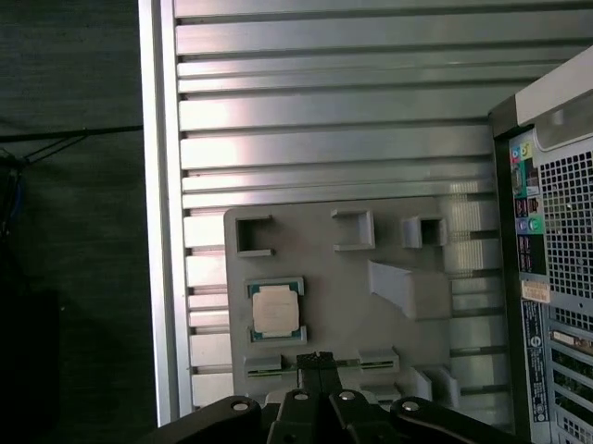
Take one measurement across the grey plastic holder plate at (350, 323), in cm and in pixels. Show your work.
Actual size ≈ 17.8 cm
Edge pixels: (332, 202), (342, 380)
Apparent size = √((342 − 332)² + (380 − 202)²) = 178 px
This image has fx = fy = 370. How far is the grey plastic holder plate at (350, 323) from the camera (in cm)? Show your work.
Depth = focal length × actual size / apparent size = 370 × 17.8 / 178 = 37.0 cm
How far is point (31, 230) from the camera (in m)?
1.205
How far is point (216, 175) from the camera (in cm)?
37.6
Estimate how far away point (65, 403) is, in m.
1.177
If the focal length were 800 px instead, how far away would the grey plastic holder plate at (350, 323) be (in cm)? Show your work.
Depth = focal length × actual size / apparent size = 800 × 17.8 / 178 = 80.0 cm
